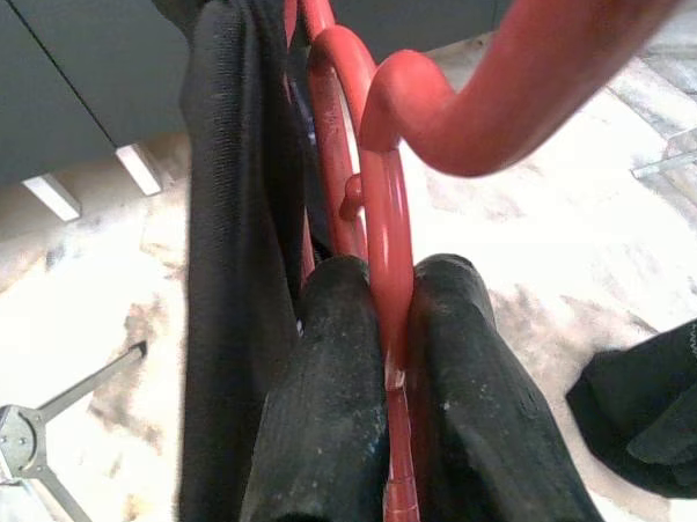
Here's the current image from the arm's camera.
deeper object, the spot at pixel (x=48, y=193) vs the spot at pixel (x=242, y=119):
spot at pixel (x=48, y=193)
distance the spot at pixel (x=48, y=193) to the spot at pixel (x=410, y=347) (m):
1.098
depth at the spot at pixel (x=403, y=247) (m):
0.082
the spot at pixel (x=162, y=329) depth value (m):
0.870
